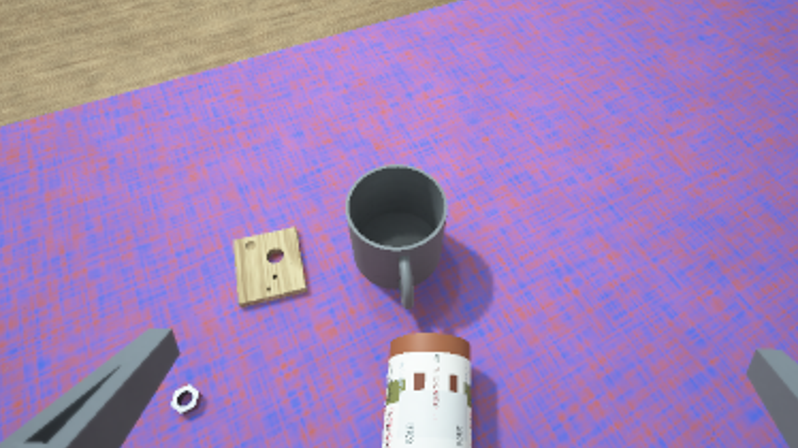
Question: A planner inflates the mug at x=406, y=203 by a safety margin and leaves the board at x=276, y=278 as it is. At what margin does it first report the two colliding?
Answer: 0.05 meters.

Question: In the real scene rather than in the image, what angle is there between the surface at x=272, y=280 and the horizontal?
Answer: 0°.

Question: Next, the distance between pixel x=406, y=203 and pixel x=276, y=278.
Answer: 0.15 meters.

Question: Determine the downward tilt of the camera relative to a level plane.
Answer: 60°.

